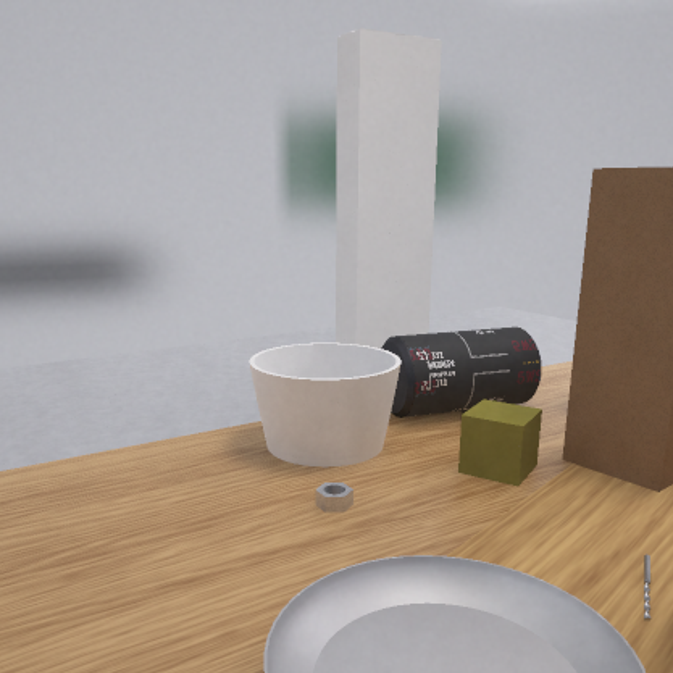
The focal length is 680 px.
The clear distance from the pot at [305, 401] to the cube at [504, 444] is 5.2 cm.
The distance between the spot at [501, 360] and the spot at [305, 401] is 18.9 cm.
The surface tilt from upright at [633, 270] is 0°.
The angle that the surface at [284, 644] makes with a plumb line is 49°.
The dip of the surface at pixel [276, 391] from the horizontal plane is 81°.
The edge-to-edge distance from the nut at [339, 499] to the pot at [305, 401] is 4.6 cm.
